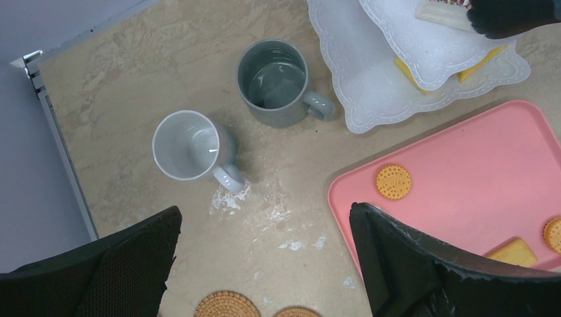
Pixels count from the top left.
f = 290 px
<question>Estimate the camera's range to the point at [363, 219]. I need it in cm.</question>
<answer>Estimated at 13 centimetres.</answer>
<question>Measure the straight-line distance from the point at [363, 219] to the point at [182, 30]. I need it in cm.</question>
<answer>Best guess: 44 centimetres.</answer>
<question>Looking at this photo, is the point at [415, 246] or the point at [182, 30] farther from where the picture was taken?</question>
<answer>Probably the point at [182, 30].</answer>
